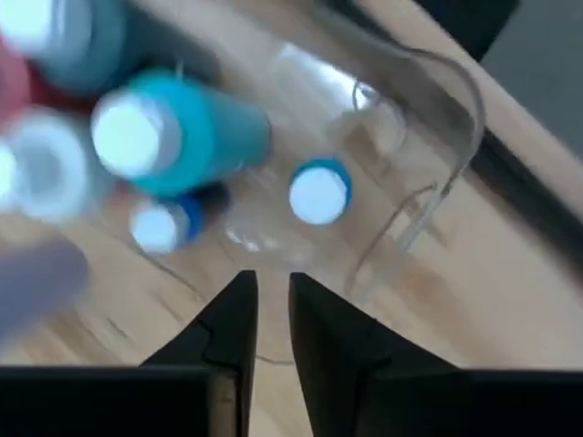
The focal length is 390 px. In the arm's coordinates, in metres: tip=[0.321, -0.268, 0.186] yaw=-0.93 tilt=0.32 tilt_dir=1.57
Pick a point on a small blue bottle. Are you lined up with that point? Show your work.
Small blue bottle: at (180, 135)
Where the gripper would land: (303, 227)
Gap right in the picture ≈ -0.048 m
Gap up in the picture ≈ 0.044 m
Picture right, in the arm's axes = (cos(yaw), sin(yaw)) = (cos(-0.93), sin(-0.93)) = (0.598, -0.802)
Picture up, in the arm's axes = (-sin(yaw), cos(yaw)) = (0.802, 0.598)
Move = gap right × picture right + gap up × picture up = -0.048 × (0.598, -0.802) + 0.044 × (0.802, 0.598) = (0.007, 0.065) m
Target = tip + move = (0.321, -0.268) + (0.007, 0.065) = (0.328, -0.203) m
Distance to move = √(0.007² + 0.065²) = 0.065 m
Lined up (within 0.02 m)? 0.065 ≥ 0.02, so no
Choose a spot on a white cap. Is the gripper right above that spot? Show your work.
White cap: at (136, 129)
Where the gripper would land: (303, 227)
Gap right in the picture ≈ -0.057 m
Gap up in the picture ≈ 0.046 m
Picture right, in the arm's axes = (cos(yaw), sin(yaw)) = (cos(-0.93), sin(-0.93)) = (0.598, -0.802)
Picture up, in the arm's axes = (-sin(yaw), cos(yaw)) = (0.802, 0.598)
Move = gap right × picture right + gap up × picture up = -0.057 × (0.598, -0.802) + 0.046 × (0.802, 0.598) = (0.003, 0.073) m
Target = tip + move = (0.321, -0.268) + (0.003, 0.073) = (0.324, -0.195) m
Distance to move = √(0.003² + 0.073²) = 0.073 m
Lined up (within 0.02 m)? 0.073 ≥ 0.02, so no
